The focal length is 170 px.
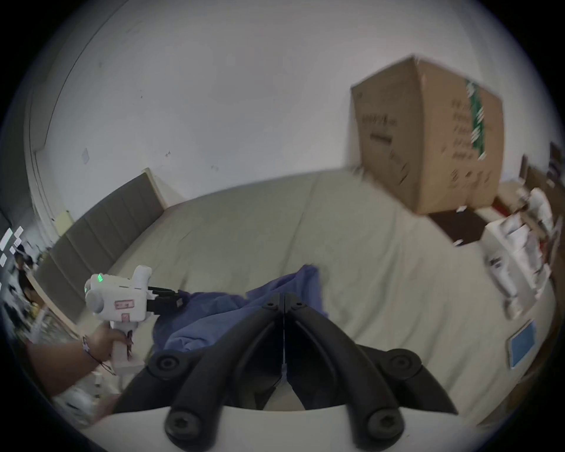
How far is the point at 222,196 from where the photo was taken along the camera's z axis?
976 mm

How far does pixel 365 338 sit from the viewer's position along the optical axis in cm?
21.4

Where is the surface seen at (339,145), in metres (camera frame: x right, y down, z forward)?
(0.335, -0.479, 0.880)

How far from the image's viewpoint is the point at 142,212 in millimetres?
930

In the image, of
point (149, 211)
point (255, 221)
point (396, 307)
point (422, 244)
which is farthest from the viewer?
point (149, 211)

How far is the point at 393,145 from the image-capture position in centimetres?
48.2

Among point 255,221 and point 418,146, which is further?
point 255,221

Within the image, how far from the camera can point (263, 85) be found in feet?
2.339

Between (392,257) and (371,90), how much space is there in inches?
26.66

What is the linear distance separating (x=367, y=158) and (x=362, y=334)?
33.78 inches

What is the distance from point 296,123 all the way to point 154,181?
1166 mm

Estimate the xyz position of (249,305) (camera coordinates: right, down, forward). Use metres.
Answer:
(-0.067, 0.159, 0.309)

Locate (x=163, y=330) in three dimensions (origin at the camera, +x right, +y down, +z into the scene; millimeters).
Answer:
(-278, 242, 274)

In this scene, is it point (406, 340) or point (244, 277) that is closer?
point (406, 340)

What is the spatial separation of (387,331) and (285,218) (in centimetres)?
45.4

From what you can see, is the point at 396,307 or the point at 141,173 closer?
the point at 396,307

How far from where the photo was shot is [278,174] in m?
1.017

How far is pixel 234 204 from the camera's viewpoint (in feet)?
2.616

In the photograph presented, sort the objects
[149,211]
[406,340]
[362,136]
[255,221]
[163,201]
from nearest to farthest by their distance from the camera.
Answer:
[406,340] < [255,221] < [362,136] < [149,211] < [163,201]

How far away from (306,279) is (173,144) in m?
1.211

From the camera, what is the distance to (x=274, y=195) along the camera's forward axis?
776 mm

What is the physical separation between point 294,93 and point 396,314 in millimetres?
1035

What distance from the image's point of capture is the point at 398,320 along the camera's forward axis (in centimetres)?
21.6
